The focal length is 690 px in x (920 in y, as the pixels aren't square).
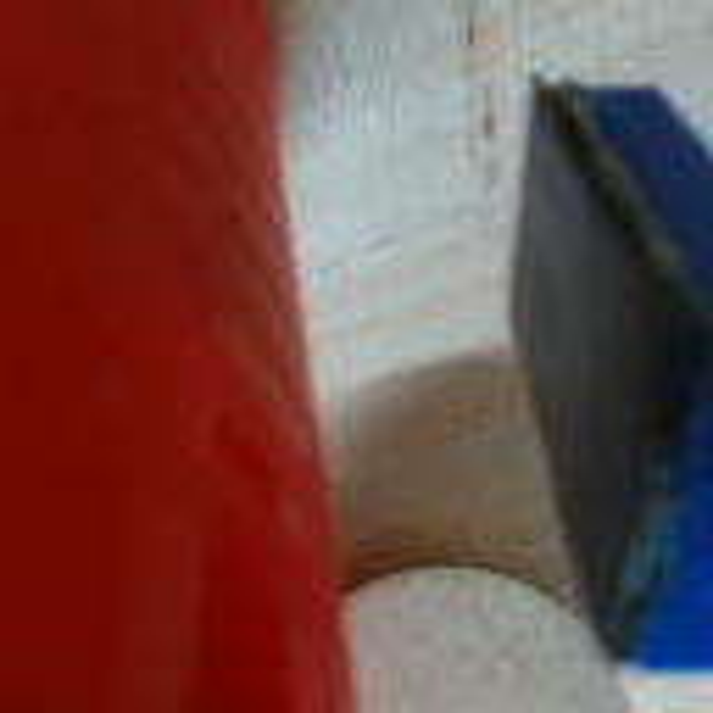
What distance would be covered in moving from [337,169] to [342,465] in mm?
54

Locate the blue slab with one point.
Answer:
[615, 364]

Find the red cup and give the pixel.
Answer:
[142,364]

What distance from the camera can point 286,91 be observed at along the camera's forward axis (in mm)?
98

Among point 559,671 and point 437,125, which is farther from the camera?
point 559,671

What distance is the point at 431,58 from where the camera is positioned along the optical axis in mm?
97

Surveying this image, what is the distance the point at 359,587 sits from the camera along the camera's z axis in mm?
160

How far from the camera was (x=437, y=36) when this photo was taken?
3.74 inches

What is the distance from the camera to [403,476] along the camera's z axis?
0.14m

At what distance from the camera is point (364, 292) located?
11.9 cm

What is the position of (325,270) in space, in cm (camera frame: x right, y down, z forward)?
(-0.5, -1.1, 11.6)

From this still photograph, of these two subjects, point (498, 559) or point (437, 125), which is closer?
point (437, 125)

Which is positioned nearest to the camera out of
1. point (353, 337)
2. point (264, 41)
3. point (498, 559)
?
point (264, 41)

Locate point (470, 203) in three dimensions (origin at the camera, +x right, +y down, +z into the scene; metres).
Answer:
(0.018, -0.018, 0.110)

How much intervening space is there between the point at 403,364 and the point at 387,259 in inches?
0.76

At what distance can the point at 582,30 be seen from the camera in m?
0.10

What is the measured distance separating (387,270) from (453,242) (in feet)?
0.04

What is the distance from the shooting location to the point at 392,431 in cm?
13.8

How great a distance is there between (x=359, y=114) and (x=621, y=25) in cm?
3.7
